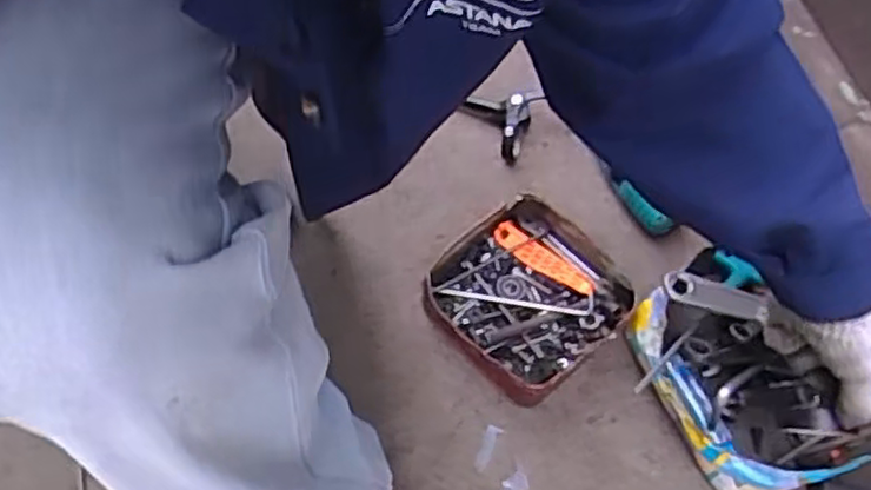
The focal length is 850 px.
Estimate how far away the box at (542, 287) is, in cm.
84.4
